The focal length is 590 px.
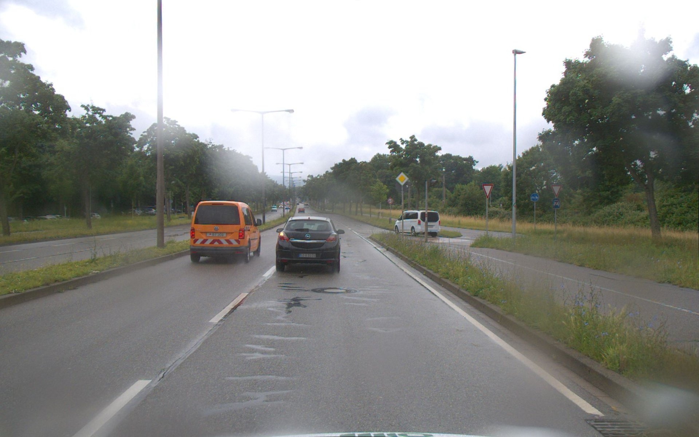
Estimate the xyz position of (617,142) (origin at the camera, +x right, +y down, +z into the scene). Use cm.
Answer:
(1427, -377, 3198)

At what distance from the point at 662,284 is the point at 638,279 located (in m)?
0.92

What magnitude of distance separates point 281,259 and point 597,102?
22.6 metres

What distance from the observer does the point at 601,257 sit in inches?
617

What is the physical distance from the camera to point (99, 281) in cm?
1260

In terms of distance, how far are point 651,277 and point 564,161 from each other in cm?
2373

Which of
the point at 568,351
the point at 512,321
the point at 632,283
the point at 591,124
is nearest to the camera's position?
the point at 568,351

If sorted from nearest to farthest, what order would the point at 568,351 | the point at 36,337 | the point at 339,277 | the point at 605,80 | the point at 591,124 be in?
the point at 568,351, the point at 36,337, the point at 339,277, the point at 605,80, the point at 591,124

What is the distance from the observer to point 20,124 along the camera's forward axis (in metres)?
32.9

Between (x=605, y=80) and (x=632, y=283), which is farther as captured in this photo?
(x=605, y=80)

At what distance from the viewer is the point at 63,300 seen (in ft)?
32.7

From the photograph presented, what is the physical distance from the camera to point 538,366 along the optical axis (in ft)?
20.0

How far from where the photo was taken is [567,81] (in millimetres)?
30767

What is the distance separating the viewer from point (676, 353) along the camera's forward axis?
530 cm

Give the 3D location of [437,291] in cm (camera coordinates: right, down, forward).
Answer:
(169, 150, 1206)

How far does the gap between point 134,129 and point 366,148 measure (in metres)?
27.3

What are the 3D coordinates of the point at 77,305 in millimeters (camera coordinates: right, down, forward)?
(-4559, 1415, 9654)

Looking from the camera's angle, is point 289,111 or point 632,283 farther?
point 289,111

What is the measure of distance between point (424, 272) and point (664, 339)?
1004 centimetres

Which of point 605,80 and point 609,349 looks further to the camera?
point 605,80

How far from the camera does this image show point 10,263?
1160 centimetres

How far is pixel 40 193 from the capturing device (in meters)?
73.8

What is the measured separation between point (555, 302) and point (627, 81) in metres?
26.9
